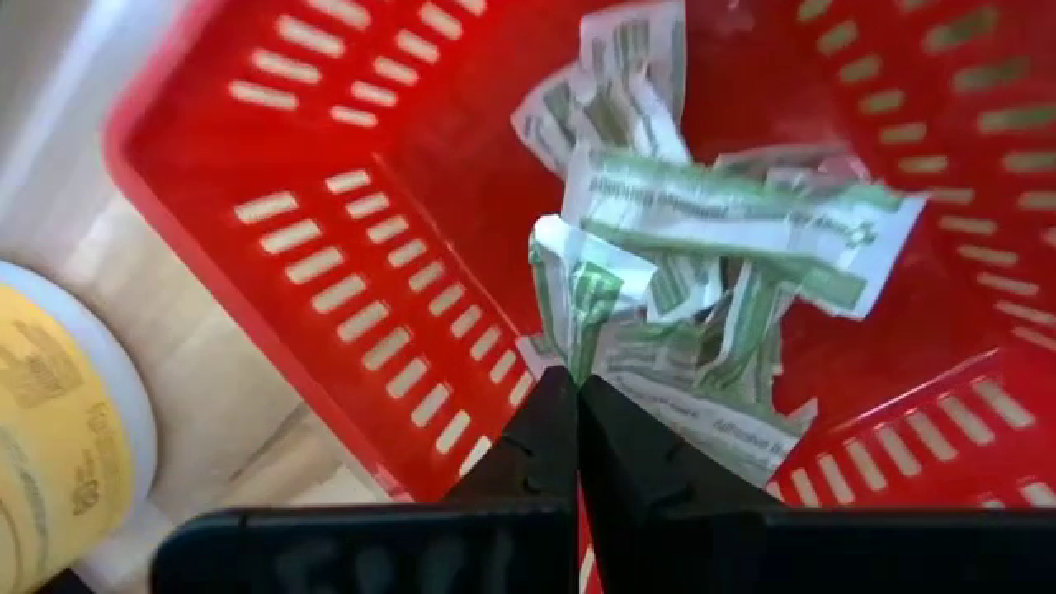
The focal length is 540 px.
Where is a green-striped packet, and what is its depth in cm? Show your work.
Position in the image: (591, 278)
Edges: (550, 343), (601, 241)
Size in the image = √((601 − 550)² + (343 − 241)²) = 114 px
True size ≈ 2.3 cm
Depth = focal length × true size / size in the image = 540 × 2.3 / 114 = 10.9 cm
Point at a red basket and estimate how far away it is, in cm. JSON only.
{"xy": [335, 180], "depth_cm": 12.0}
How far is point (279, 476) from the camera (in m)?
0.178
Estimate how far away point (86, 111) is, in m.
0.152
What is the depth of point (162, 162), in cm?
8.7
